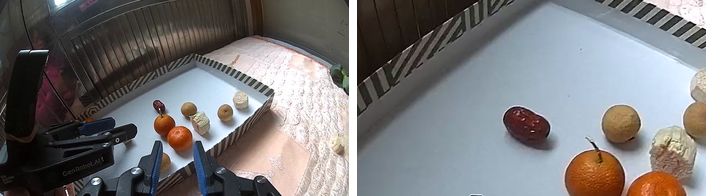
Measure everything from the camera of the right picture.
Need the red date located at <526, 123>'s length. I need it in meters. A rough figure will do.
0.03 meters
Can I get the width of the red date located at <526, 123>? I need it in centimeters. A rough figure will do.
2 centimeters
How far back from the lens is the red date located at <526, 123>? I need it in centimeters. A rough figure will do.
19 centimeters
